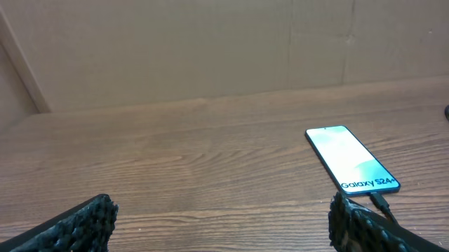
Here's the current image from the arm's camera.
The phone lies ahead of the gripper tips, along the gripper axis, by 18 cm.
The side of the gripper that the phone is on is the right.
